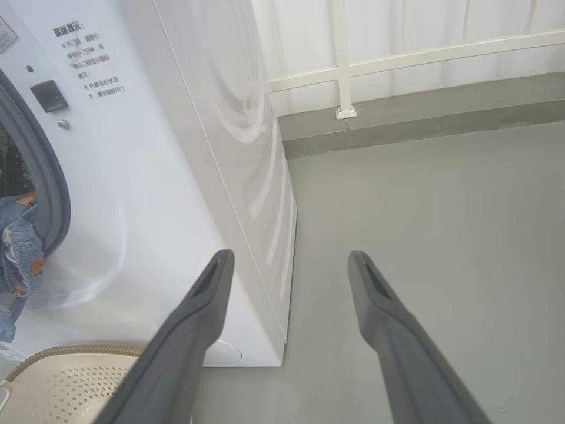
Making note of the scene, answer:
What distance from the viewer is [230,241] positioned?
286 millimetres

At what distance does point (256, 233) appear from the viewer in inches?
14.74

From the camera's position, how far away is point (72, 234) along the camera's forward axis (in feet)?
1.026

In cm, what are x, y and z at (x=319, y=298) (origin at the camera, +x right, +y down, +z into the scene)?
(6.7, 15.8, 53.7)

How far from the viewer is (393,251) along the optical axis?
579mm

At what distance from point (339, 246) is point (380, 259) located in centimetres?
9.0

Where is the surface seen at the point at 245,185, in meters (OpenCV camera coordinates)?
(-0.044, -0.032, 0.349)

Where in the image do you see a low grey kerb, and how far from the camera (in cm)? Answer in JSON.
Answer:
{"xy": [465, 118], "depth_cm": 84.0}

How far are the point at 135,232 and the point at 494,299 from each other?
1.716ft

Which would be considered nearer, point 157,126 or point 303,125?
point 157,126

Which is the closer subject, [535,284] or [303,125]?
[535,284]

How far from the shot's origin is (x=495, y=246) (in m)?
0.530

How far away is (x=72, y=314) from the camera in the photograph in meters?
0.389

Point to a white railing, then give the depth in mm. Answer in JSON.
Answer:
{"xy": [341, 70], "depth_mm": 901}

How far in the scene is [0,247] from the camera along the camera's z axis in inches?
12.59

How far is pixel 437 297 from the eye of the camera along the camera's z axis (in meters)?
0.483

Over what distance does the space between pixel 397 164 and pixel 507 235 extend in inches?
13.19

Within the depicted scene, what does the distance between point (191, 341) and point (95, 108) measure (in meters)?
0.196

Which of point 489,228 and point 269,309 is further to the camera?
point 489,228
